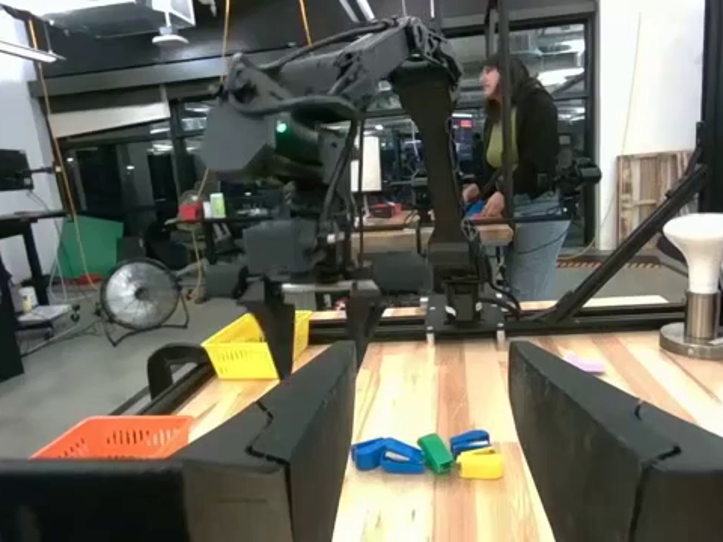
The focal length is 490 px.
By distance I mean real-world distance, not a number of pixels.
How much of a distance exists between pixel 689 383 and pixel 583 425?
0.584 meters

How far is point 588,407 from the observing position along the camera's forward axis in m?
0.071

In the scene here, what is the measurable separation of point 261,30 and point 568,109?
301.8 cm

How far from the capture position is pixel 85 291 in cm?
503.0

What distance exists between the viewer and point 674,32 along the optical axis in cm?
405.3

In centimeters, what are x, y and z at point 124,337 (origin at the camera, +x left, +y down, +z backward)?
(178.7, 50.7, -377.5)

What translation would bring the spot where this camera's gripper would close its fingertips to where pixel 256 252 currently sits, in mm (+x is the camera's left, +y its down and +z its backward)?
(91, -34, -248)

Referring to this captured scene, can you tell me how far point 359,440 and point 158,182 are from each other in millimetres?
5067

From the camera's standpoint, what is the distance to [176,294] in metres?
3.639

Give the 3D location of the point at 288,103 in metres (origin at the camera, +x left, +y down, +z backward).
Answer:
(0.051, -0.118, -0.347)

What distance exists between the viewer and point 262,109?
331 mm

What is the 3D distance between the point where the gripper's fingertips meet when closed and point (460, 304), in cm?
65.9

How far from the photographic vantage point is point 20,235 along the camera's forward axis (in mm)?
3771

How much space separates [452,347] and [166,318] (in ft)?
10.845

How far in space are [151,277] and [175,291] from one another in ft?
0.633

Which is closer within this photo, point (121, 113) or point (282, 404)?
point (282, 404)

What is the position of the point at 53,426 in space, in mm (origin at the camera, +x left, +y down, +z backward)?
(1521, 773, -2479)

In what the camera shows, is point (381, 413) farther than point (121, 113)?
No

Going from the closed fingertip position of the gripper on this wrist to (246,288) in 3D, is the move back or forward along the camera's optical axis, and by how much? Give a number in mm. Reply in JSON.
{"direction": "forward", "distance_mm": 298}

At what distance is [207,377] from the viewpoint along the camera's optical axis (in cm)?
69.5

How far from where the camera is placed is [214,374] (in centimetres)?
71.0

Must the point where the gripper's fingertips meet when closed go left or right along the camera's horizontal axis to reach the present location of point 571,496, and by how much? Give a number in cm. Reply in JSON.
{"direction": "right", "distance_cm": 1.7}

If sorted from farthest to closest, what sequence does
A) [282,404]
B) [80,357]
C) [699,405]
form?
[80,357] → [699,405] → [282,404]

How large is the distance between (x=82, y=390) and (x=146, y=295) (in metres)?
0.886

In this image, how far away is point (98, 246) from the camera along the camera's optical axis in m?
5.143

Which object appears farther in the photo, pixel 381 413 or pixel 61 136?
pixel 61 136

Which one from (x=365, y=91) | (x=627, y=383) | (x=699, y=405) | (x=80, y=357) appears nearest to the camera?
(x=365, y=91)
